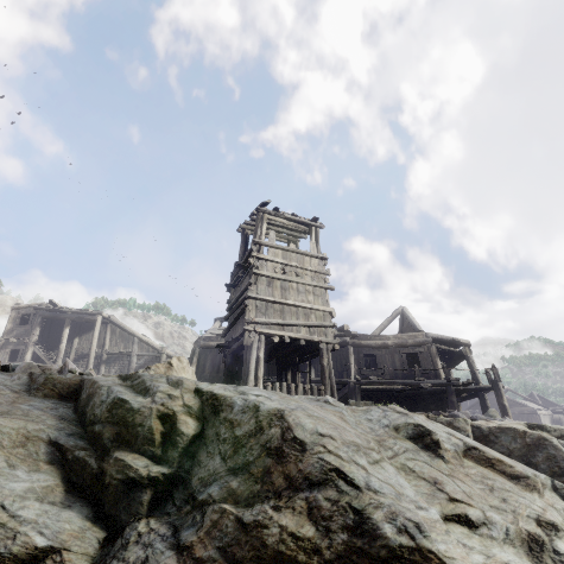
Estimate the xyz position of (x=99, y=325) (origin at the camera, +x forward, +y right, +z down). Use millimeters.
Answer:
(29448, -14505, 3610)

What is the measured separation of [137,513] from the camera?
421cm

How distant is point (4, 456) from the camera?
14.4ft

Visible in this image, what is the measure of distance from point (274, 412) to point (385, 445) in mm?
2241

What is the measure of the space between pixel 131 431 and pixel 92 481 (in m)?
0.69

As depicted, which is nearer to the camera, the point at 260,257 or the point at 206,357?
the point at 260,257

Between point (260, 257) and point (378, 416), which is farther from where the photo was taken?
point (260, 257)

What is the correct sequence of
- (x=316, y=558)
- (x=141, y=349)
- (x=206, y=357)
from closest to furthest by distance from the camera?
(x=316, y=558) < (x=206, y=357) < (x=141, y=349)

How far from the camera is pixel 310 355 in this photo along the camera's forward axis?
16399 millimetres

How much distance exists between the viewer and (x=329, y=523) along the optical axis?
137 inches

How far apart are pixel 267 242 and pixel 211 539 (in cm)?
1248

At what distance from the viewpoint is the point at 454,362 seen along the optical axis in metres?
24.0

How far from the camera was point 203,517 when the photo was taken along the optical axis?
387 centimetres

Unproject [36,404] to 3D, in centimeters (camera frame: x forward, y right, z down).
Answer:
(545, -364, 183)

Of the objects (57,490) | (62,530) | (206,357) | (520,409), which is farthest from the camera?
(520,409)

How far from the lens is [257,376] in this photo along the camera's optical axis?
13128 millimetres

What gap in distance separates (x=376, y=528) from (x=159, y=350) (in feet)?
97.2

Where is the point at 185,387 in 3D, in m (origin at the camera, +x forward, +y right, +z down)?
(5.34, -1.38, 1.53)

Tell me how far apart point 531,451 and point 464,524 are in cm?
556

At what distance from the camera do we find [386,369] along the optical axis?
19993mm

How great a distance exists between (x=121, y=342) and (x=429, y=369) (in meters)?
23.9

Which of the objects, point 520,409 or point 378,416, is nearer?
point 378,416

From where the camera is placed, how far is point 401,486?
4.26 metres
